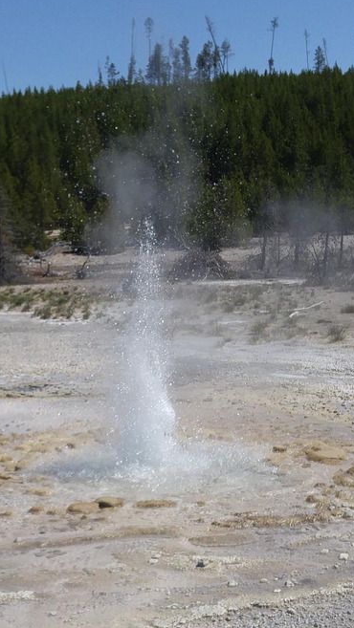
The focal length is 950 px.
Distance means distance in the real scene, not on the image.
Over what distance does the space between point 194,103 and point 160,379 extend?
46.4ft

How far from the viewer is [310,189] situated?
25098 mm

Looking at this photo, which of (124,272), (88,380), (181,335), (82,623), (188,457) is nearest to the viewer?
(82,623)

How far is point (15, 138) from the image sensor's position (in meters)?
39.2

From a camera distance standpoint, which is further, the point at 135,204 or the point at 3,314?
the point at 135,204

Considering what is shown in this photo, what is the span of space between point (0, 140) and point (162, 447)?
3397 cm

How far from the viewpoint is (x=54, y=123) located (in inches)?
1673

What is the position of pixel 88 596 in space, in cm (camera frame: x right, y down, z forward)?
(-49, 156, 534)

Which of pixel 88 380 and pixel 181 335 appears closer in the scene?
pixel 88 380

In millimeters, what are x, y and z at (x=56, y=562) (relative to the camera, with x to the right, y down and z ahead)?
(-726, 1497, 5824)

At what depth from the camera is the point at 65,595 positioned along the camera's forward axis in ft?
17.6

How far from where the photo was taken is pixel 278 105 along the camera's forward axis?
119 ft

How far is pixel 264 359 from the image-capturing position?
1205cm

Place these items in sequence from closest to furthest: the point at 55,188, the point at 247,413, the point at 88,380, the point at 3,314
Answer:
the point at 247,413 < the point at 88,380 < the point at 3,314 < the point at 55,188

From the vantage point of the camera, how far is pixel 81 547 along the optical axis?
6.05m

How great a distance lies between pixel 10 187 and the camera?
31771 mm

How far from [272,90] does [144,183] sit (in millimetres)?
18557

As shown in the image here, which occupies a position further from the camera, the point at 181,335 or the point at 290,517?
the point at 181,335

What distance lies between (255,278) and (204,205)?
3.14 metres

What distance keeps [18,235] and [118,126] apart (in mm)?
4849

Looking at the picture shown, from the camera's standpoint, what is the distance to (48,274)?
22.7 meters

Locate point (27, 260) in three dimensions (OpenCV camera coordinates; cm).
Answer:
(-396, -142, 2502)

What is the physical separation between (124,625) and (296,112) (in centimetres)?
3172
